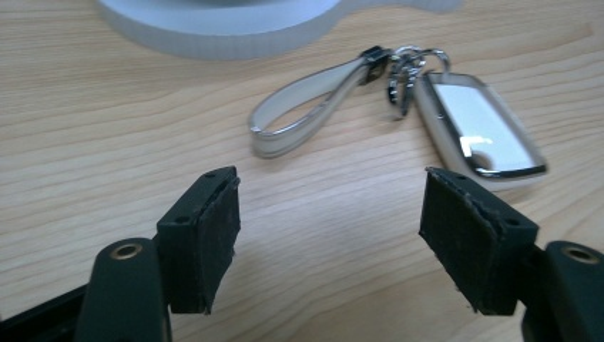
### I'd like to know which is nearer the camera: the key fob or the soft white strap.
the key fob

### how far between the white stand located at column 195, row 29 and the key fob located at column 487, row 148
Roughly is fine.
15 cm

### real length of the key fob? Roughly is fine.
7 cm

### Am I right that the soft white strap is wider than 6 cm? Reply YES or NO.
NO

